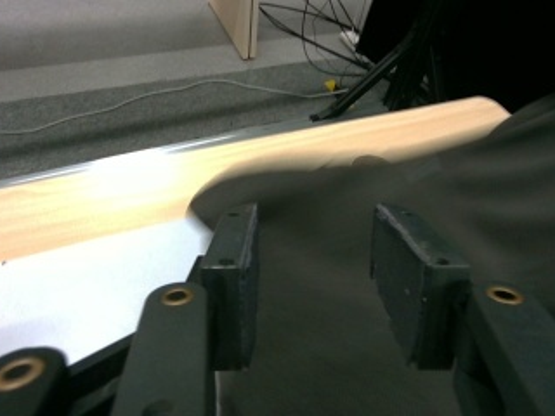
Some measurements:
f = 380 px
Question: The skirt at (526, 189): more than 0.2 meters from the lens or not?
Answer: yes

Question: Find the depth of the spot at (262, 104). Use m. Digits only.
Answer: 1.53

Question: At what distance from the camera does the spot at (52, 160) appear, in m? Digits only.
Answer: 1.23

